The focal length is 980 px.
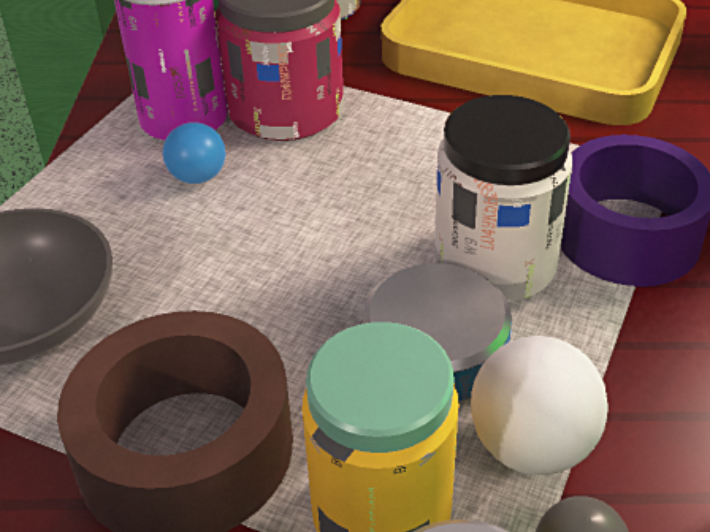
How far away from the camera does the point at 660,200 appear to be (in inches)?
26.16

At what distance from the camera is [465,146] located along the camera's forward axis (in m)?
0.548

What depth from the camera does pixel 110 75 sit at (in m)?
0.810

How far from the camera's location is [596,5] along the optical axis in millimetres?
871

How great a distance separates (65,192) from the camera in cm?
70.0

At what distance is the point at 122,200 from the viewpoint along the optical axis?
693mm

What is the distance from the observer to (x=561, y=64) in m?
0.804

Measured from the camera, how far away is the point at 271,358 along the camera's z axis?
1.706 ft

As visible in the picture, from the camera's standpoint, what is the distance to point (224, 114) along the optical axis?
747 millimetres

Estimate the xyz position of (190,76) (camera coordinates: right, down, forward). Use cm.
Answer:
(-11.6, -13.4, 69.9)

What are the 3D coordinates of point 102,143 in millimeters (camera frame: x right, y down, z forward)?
(-187, -92, 741)
